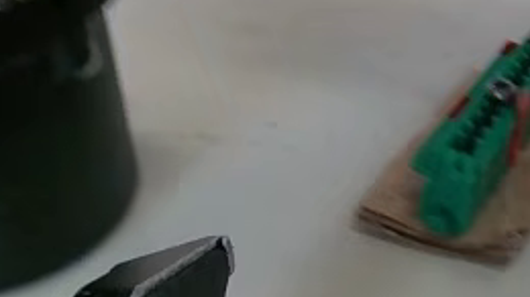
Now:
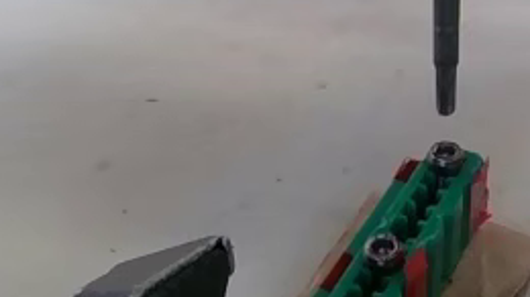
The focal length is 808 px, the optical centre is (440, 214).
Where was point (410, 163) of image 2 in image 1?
[510, 43]
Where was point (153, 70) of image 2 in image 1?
out of view
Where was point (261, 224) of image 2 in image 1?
[384, 82]
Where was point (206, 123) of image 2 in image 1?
[333, 7]
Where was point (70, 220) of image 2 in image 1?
[231, 63]
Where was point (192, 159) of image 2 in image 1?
[324, 32]
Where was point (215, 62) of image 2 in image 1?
out of view
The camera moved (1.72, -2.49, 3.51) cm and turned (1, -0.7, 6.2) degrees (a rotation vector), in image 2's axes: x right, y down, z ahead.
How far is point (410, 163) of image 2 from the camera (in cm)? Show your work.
Same point in image 1: (510, 43)
Lens distortion: small
Without the rotation = (510, 43) rotated by (-1, 0.7, -6.2) degrees = (502, 50)
Shift in y = 50 - 163 = -113 px
Pixels from centre = 50 - 214 = -164 px
Depth = (focal length · move down - pixels from centre · move ahead) / shift = (808 · (-2.49) - (-164) · 3.51) / (-113) = (-2011.92 - (-575.64)) / (-113) = -1436.28 / (-113) = 12.7 cm
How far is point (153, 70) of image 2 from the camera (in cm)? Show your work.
Same point in image 1: out of view, so can't triangulate
Depth ≈ 17.0 cm
